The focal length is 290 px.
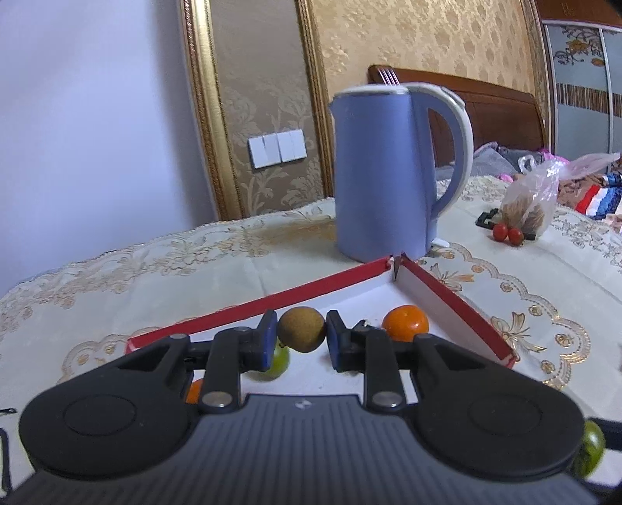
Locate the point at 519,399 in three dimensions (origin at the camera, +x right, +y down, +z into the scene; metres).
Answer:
(0.053, 0.038, 0.049)

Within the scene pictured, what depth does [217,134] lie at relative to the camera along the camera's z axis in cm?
72.2

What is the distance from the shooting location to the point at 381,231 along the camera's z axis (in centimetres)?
36.0

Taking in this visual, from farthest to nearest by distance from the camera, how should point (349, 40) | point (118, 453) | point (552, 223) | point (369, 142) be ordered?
point (349, 40)
point (552, 223)
point (369, 142)
point (118, 453)

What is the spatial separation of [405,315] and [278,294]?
12.9cm

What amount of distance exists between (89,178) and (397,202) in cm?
83.5

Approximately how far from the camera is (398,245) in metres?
0.36

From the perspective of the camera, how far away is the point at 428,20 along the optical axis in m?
0.95

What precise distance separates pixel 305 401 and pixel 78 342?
1.299 feet

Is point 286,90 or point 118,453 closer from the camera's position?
point 118,453

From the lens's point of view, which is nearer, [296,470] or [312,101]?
[296,470]

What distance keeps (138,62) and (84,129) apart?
9.88 inches

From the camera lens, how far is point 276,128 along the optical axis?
0.81 metres

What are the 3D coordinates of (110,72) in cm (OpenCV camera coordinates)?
(-56.4, -50.7, 59.2)

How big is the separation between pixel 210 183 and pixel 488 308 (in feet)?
2.42

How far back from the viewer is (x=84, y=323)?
1.072 feet

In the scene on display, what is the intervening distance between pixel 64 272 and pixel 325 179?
806mm

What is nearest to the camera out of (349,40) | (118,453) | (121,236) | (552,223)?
(118,453)

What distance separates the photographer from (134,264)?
0.48 metres

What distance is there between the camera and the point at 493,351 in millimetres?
197

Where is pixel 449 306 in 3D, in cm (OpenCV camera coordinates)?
(14.3, 5.9, 25.4)

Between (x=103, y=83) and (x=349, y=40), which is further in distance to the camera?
(x=349, y=40)

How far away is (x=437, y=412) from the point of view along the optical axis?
0.171ft
